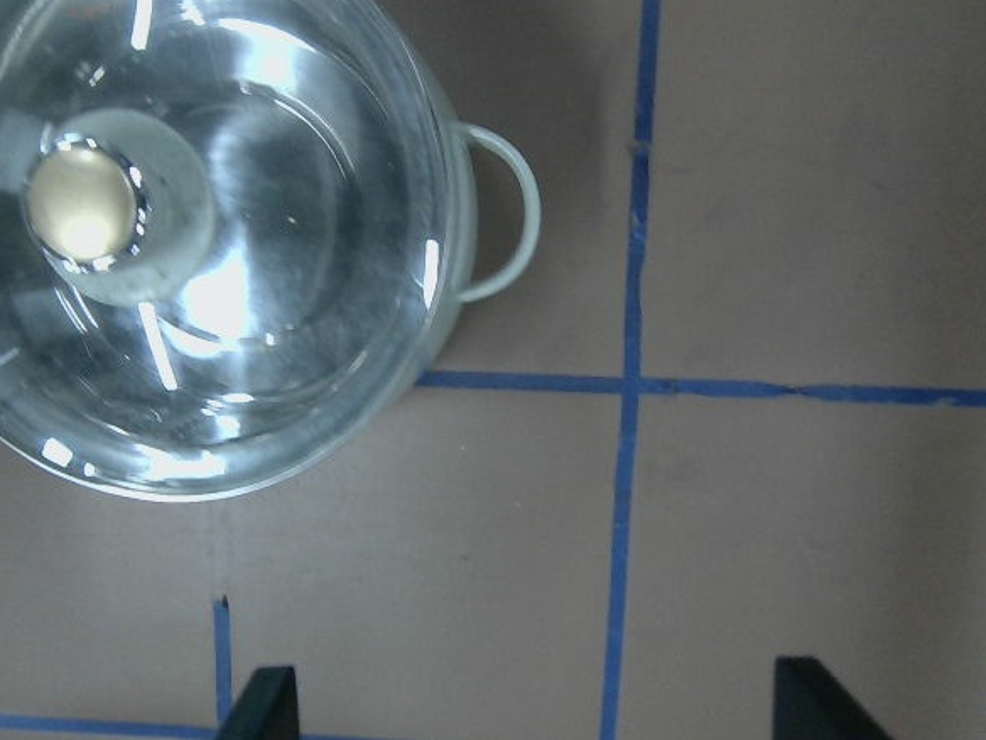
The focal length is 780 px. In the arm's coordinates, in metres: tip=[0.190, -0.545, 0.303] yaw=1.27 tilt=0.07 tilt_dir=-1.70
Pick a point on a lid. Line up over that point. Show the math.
Lid: at (189, 196)
Where the gripper would land: (530, 439)
Offset right in the image ~ -0.122 m
Offset up in the image ~ 0.118 m
Image right, in the arm's axes = (cos(yaw), sin(yaw)) = (cos(1.27), sin(1.27)) = (0.296, 0.955)
Image up, in the arm's axes = (-sin(yaw), cos(yaw)) = (-0.955, 0.296)
Move = offset right * image right + offset up * image up = -0.122 * (0.296, 0.955) + 0.118 * (-0.955, 0.296) = (-0.149, -0.082) m
Target = tip + move = (0.190, -0.545) + (-0.149, -0.082) = (0.041, -0.627) m
Length of the move = sqrt((-0.149)**2 + (-0.082)**2) = 0.170 m
Lined up before the move (within 0.02 m)? 0.170 >= 0.02, so no
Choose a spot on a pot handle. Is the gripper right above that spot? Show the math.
Pot handle: at (475, 134)
Where the gripper would land: (530, 439)
Offset right in the image ~ -0.022 m
Offset up in the image ~ 0.149 m
Image right, in the arm's axes = (cos(yaw), sin(yaw)) = (cos(1.27), sin(1.27)) = (0.296, 0.955)
Image up, in the arm's axes = (-sin(yaw), cos(yaw)) = (-0.955, 0.296)
Move = offset right * image right + offset up * image up = -0.022 * (0.296, 0.955) + 0.149 * (-0.955, 0.296) = (-0.149, 0.023) m
Target = tip + move = (0.190, -0.545) + (-0.149, 0.023) = (0.041, -0.522) m
Length of the move = sqrt((-0.149)**2 + 0.023**2) = 0.151 m
Lined up (within 0.02 m)? 0.151 >= 0.02, so no
